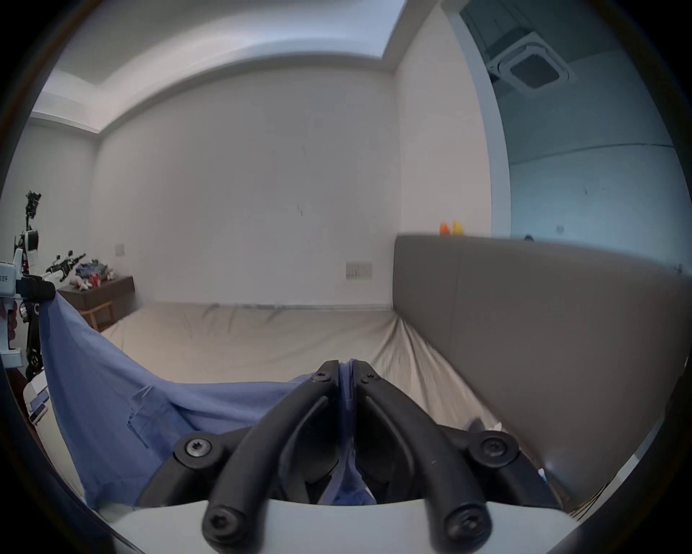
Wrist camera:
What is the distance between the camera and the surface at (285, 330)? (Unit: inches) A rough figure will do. 41 inches.
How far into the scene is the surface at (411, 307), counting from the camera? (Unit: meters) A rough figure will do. 1.09 meters.
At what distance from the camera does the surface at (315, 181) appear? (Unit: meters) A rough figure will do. 1.23 meters.
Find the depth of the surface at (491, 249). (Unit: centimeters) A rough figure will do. 49 centimeters.
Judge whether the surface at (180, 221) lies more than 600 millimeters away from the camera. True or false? True.
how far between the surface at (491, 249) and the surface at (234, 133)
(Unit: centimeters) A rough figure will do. 166 centimeters.
